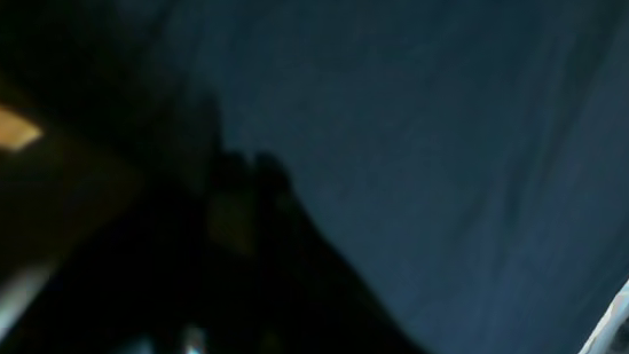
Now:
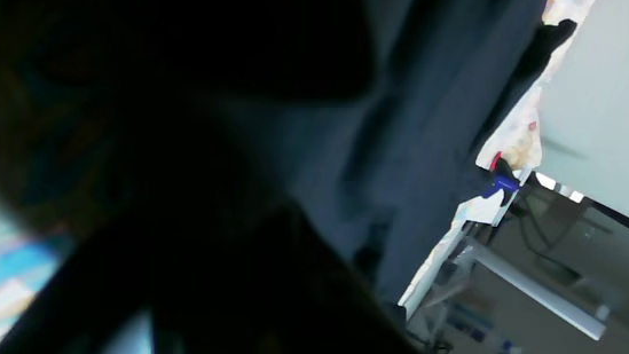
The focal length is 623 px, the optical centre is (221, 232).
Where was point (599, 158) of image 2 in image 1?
out of view
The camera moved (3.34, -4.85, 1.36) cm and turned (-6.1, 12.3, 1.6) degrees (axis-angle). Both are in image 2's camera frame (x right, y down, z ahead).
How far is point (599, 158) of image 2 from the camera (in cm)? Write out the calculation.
Same point in image 1: out of view, so can't triangulate
Depth ≈ 99.3 cm
